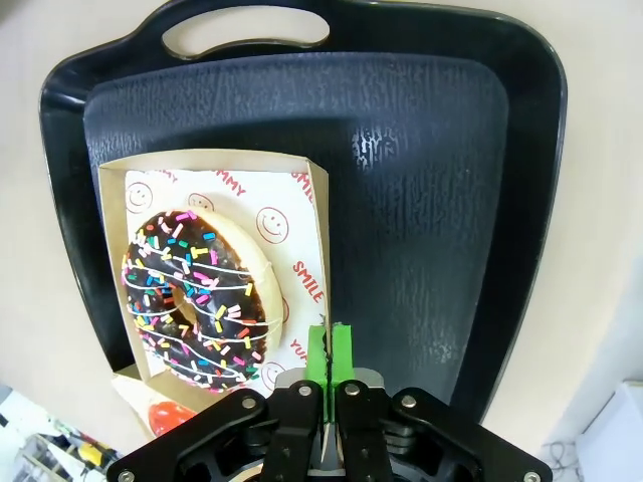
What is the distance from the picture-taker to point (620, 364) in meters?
1.139

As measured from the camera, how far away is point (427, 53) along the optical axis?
0.460ft

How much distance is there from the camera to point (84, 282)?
22.6cm

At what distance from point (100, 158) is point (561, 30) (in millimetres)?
272

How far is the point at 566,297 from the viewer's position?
7.03 inches

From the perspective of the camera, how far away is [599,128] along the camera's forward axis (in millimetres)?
136

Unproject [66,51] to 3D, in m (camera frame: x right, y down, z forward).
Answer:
(-0.174, -0.135, 0.177)

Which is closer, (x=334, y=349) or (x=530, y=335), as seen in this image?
(x=334, y=349)

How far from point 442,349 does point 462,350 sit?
1.3 centimetres

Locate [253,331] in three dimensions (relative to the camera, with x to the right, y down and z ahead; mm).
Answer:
(-31, 37, 157)

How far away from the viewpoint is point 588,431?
4.337 feet

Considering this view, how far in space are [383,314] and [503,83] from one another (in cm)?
13.8

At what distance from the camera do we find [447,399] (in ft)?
0.730

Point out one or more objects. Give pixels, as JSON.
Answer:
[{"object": "sprinkled donut", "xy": [196, 302]}]

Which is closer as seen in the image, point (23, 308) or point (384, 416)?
point (384, 416)

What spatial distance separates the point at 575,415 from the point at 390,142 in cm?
184.1

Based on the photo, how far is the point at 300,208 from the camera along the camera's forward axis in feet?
0.489

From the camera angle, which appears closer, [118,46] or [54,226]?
[118,46]
